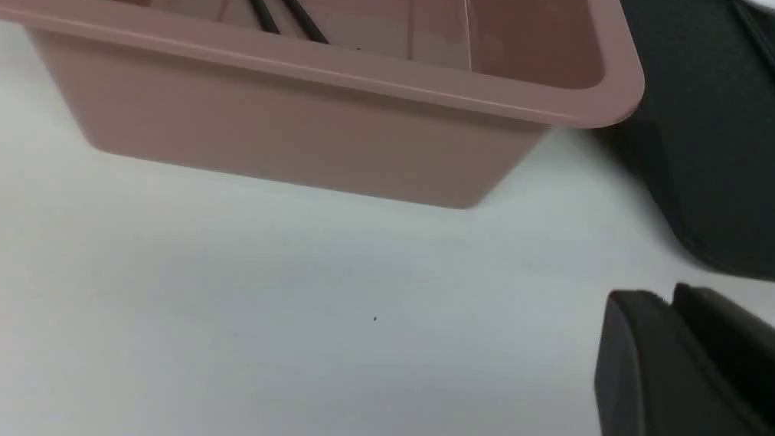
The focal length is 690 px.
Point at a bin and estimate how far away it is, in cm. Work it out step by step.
Pixel: (284, 115)
Endpoints: (34, 46), (634, 46)
Size in the image = 634 - 34 = 600 px
Actual size ≈ 20.1 cm
Depth = focal length * actual size / size in the image = 690 * 20.1 / 600 = 23.1 cm
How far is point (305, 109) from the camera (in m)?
0.235
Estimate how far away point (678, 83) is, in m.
0.403
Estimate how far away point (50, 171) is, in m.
0.268
